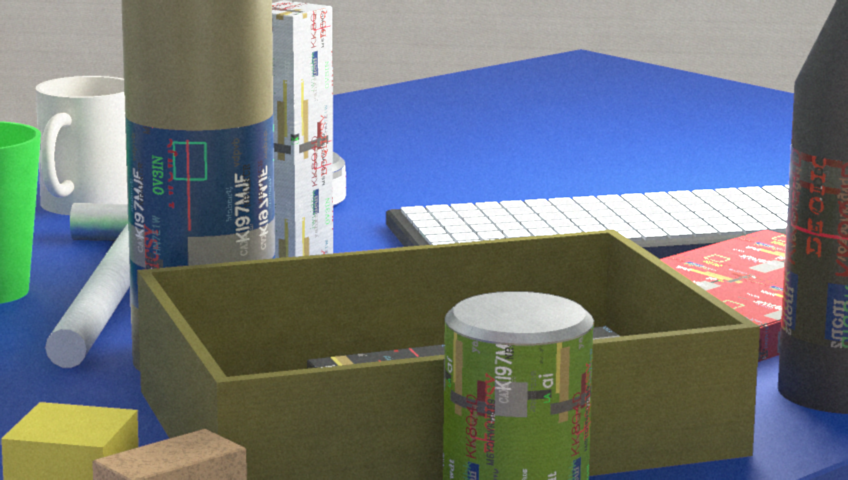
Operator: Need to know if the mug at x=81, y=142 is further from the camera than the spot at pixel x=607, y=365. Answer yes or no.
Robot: Yes.
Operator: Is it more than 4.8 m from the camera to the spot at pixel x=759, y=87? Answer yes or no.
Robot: No.
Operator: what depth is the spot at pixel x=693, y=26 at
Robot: Around 4.25 m.
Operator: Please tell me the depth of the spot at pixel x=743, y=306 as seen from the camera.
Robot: Around 1.40 m.
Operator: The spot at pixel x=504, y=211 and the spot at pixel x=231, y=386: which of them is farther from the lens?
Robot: The spot at pixel x=504, y=211.
